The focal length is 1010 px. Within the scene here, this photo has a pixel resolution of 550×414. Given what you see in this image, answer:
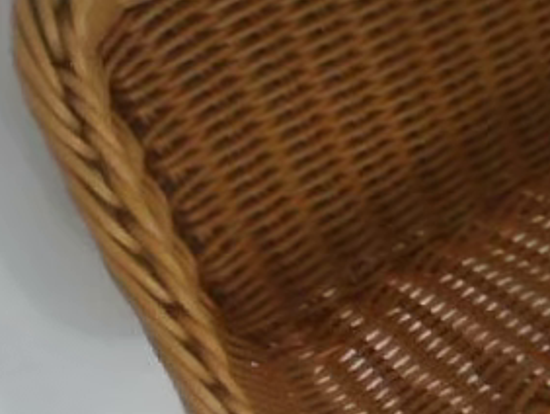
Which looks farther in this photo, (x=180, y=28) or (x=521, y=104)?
(x=521, y=104)

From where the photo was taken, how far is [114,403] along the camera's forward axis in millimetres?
327

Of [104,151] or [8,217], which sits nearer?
[104,151]

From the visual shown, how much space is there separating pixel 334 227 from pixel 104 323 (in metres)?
0.083

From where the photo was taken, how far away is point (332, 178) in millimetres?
338

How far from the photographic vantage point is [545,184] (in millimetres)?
376

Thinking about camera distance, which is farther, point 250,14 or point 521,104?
point 521,104

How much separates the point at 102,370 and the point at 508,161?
0.537ft

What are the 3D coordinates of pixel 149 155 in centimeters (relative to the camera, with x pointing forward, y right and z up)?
(30.7, -3.8, 1.6)

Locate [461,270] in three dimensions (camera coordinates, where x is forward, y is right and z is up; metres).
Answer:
(0.352, 0.064, -0.022)

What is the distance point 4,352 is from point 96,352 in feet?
0.097

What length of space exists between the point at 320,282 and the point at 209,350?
0.350 ft

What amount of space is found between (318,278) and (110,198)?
132 millimetres

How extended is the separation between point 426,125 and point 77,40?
163 mm

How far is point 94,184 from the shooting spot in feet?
0.723

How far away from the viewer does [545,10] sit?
36.4 cm

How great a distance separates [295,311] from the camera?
1.115 feet

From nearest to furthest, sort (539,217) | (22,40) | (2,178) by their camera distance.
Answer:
(22,40)
(2,178)
(539,217)

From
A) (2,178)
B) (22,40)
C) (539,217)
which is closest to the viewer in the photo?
(22,40)

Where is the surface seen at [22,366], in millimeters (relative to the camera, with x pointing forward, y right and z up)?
(311, -79, -50)

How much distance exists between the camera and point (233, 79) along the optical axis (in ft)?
1.035

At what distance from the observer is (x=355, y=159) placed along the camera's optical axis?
0.341 meters

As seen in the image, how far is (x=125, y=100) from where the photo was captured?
302mm
